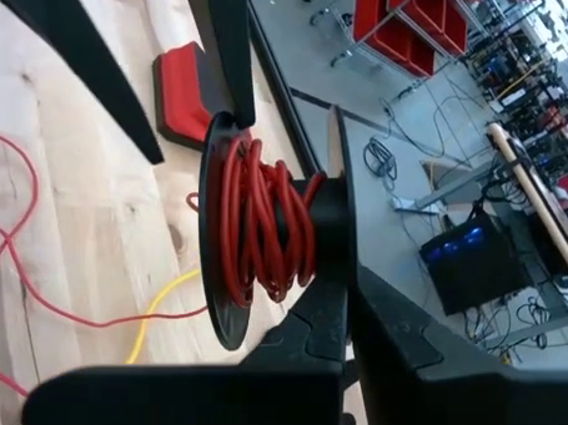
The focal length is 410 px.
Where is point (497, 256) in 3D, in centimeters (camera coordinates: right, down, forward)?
(123.1, 25.2, 224.3)

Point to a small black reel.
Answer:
(221,234)

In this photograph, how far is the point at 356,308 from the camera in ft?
0.287

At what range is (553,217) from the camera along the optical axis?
195.2 centimetres

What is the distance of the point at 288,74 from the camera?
98.05 inches

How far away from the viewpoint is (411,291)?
2.243 meters

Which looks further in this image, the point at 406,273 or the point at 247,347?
the point at 406,273

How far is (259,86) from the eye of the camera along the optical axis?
0.586 metres

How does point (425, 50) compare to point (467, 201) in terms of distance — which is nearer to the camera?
point (467, 201)

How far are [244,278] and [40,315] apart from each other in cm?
21.5

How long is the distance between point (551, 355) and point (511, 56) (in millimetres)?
3510

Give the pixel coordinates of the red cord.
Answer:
(6, 239)

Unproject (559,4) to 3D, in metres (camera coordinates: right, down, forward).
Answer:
(3.052, -2.308, 4.225)

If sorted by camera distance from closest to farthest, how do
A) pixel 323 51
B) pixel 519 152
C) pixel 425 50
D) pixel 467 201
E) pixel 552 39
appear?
pixel 519 152 → pixel 467 201 → pixel 323 51 → pixel 425 50 → pixel 552 39

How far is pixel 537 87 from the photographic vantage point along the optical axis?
14.471 feet

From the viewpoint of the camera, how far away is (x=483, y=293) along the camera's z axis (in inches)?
90.51

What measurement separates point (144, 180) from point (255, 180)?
286 millimetres

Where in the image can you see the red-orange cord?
[265, 228]

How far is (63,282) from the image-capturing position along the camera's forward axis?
0.281 metres

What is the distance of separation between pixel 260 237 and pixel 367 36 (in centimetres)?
318.6
